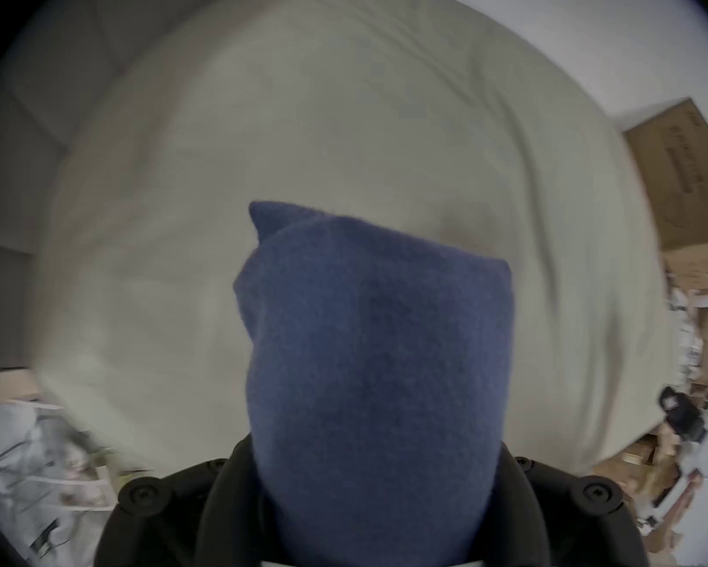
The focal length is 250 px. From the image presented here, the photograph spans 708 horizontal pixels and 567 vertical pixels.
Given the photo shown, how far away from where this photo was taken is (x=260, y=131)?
8.30 inches

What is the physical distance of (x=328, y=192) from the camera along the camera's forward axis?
0.686 feet

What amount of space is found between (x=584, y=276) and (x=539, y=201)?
4.87 inches

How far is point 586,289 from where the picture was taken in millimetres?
237

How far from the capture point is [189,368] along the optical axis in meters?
0.179

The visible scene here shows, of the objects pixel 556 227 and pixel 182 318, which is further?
pixel 556 227

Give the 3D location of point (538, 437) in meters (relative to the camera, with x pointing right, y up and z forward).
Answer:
(0.217, -0.179, 0.198)

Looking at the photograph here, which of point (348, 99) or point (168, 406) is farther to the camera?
point (348, 99)

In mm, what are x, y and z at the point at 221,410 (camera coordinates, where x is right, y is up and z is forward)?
(-118, -108, 178)

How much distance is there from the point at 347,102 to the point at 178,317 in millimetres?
272

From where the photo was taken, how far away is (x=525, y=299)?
0.218m

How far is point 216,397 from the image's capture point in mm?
179

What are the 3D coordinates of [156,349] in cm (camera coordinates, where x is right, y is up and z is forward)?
(-18.5, -5.7, 17.7)

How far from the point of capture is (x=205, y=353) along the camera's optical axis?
183mm

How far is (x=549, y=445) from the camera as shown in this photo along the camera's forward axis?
199 mm

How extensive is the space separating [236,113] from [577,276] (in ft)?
1.493

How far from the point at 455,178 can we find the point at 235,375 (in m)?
0.280

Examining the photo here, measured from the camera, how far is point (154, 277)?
182 mm

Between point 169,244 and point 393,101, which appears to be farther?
point 393,101

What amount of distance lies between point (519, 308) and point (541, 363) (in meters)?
0.073

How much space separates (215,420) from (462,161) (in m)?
0.355
